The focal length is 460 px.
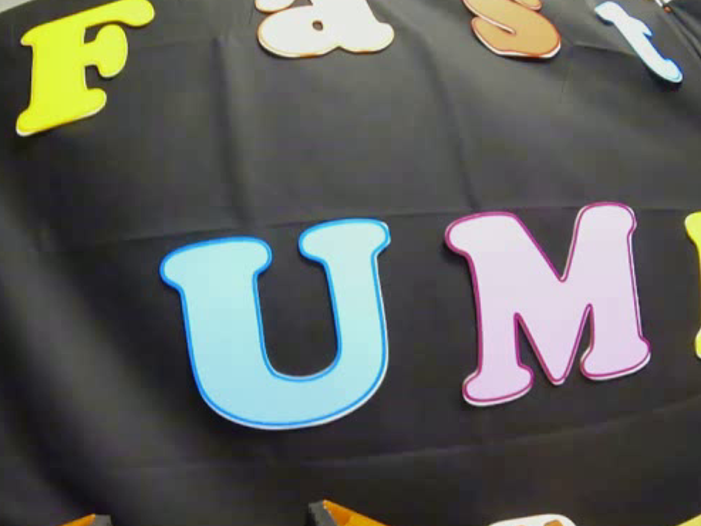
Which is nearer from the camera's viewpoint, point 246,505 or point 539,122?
point 246,505

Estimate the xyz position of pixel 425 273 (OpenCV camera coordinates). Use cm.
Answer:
(10.8, 1.5, 64.4)

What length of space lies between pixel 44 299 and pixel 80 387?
0.173m

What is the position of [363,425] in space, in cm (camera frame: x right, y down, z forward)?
(2.7, 25.0, 59.1)

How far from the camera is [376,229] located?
0.652m

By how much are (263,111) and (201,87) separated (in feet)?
0.411

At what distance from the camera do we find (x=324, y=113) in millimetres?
686

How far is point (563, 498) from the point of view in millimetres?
584

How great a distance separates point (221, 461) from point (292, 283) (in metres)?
0.305

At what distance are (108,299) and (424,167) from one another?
0.529 metres

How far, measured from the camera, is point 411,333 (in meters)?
0.625

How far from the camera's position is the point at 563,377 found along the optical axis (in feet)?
2.051

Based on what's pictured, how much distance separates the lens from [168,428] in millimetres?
564

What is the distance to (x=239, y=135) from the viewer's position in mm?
670

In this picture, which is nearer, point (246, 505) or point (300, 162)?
point (246, 505)

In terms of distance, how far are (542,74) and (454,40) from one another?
171 millimetres

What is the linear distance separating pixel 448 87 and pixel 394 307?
16.52 inches

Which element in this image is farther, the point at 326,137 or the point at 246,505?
the point at 326,137

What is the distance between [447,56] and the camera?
0.709m

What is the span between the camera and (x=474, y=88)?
2.299ft

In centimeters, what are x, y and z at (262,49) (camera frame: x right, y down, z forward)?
(-12.2, -42.7, 70.5)
